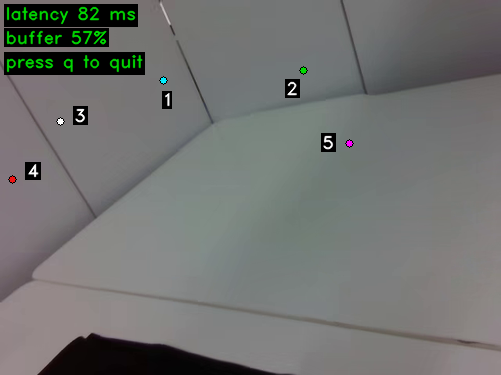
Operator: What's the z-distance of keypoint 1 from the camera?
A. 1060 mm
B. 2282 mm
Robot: A
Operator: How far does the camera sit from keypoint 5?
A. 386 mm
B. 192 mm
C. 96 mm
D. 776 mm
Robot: D
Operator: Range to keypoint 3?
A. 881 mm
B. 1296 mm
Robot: A
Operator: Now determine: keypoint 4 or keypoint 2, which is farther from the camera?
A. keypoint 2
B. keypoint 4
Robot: A
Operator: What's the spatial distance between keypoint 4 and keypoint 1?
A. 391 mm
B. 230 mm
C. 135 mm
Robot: A
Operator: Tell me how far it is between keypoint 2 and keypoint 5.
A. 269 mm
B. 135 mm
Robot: A
